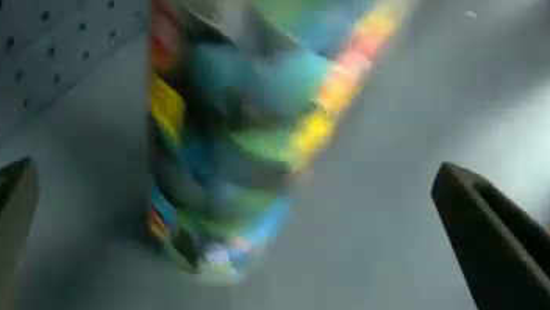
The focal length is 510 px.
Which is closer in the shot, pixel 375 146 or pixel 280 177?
pixel 280 177

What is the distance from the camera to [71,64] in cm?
30.7

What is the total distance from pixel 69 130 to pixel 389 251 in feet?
0.66

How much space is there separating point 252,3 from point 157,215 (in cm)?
14.1

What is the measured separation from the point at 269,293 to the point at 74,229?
4.43 inches

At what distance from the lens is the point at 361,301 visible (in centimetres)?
27.8

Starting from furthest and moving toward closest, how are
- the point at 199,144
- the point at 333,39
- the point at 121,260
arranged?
the point at 121,260 → the point at 199,144 → the point at 333,39

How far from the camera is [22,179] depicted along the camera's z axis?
107 mm

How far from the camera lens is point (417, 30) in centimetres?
40.7

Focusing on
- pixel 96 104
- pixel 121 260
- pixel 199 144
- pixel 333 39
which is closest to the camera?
pixel 333 39

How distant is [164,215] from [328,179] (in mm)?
126

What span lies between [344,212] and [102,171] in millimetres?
144

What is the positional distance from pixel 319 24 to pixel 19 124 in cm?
23.6

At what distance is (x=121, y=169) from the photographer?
293 millimetres

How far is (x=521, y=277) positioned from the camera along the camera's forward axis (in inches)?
3.86

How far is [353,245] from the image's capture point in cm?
29.5

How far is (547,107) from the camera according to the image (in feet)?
1.26

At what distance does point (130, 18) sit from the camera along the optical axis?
0.34 metres

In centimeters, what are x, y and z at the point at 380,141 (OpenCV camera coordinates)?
(6.5, -0.7, 34.0)

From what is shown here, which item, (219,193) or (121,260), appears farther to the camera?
(121,260)

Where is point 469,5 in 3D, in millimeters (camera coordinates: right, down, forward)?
(148, -114, 434)

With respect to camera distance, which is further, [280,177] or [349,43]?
[280,177]

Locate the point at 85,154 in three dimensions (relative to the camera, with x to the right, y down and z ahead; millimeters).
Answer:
(-113, 0, 293)
